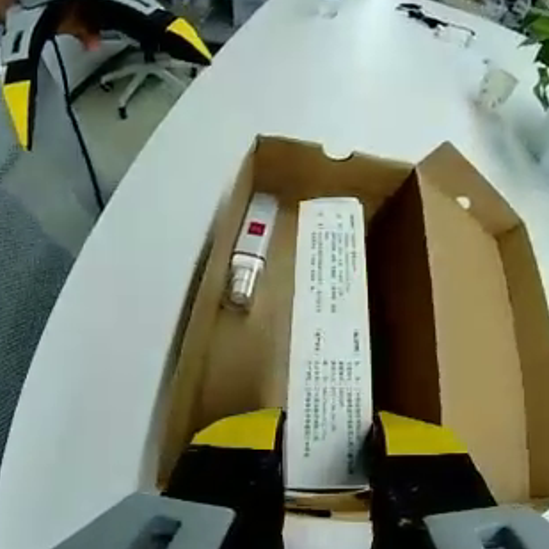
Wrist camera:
[request] Could you tell me whether the long white carton @ (329,375) would fit into a gap 4.9 cm wide? Answer in JSON.
[reply] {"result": true}
[request] Along the viewing direction, how far away is the long white carton @ (329,375) (cm)? Answer in JSON.
[reply] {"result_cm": 11.4}
[request] How far does the camera sit from the box @ (462,345) (cm)? Answer in JSON.
[reply] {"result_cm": 24.9}
